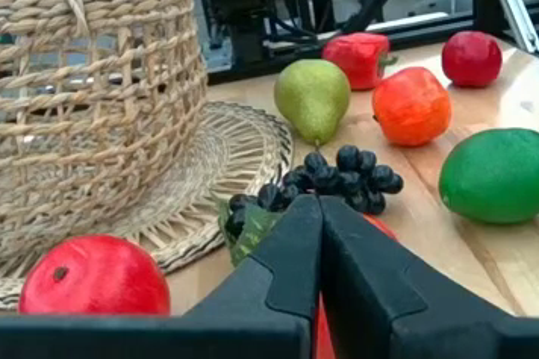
Turn this picture upside down. Is the orange fruit at pixel (412, 103) then on the left or right of the pear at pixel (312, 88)?
A: right B: left
B
Which of the orange fruit at pixel (412, 103) or the pear does not have the other one to its right, from the camera's view?
A: the orange fruit B: the pear
A
With col = 1 - int(2 * x / width), which index would the basket at pixel (18, 96) get, column 1 or column 0?
A: column 1 B: column 0
A
